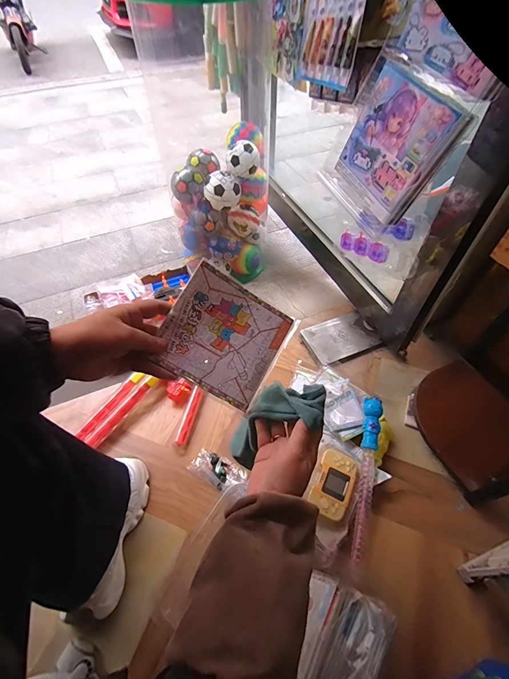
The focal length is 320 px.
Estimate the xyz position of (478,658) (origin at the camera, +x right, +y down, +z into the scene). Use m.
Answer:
(0.353, 0.502, 0.510)

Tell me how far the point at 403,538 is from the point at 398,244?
593 millimetres

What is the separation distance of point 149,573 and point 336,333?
0.70 metres

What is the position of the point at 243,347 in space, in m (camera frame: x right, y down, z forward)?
(-0.014, 0.011, 0.414)

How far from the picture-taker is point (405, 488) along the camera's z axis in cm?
67.1

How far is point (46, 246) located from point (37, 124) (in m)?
1.36

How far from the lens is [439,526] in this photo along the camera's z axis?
2.085 feet

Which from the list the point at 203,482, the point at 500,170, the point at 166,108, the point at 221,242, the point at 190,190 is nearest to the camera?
the point at 500,170

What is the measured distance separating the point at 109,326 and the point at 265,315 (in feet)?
0.63

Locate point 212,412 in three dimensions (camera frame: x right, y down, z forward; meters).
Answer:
(-0.102, 0.177, 0.788)

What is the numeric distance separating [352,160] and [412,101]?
12.0 centimetres

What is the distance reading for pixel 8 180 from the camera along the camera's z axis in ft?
5.59

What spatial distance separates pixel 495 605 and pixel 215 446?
1.845 feet

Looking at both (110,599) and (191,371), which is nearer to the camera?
(191,371)

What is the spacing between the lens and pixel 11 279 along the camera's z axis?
1.22 m

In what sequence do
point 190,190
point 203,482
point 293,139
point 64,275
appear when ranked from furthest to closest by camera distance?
point 293,139
point 64,275
point 190,190
point 203,482

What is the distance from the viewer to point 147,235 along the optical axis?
1.38 meters

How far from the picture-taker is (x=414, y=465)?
701 mm

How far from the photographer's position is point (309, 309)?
997 mm

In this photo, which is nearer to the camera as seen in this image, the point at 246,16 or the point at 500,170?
the point at 500,170

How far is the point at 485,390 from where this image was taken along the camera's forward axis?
0.80 m

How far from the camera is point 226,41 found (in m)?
0.91
